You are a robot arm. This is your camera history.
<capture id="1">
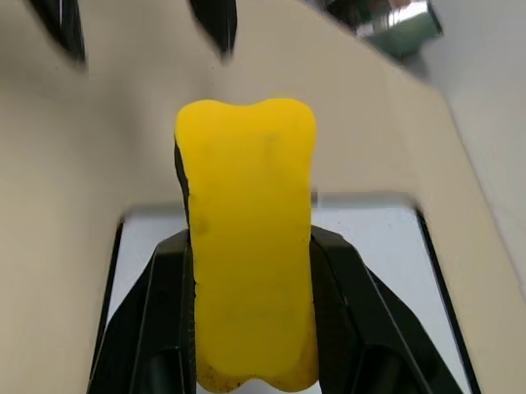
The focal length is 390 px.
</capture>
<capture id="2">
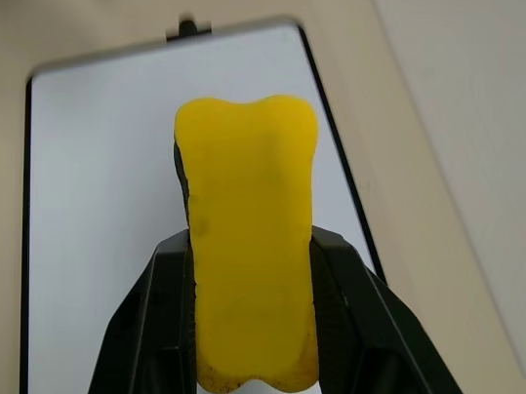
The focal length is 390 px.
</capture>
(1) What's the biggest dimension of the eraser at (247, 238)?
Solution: Approximately 6.1 cm.
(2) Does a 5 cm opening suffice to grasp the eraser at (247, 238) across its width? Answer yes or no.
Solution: Yes.
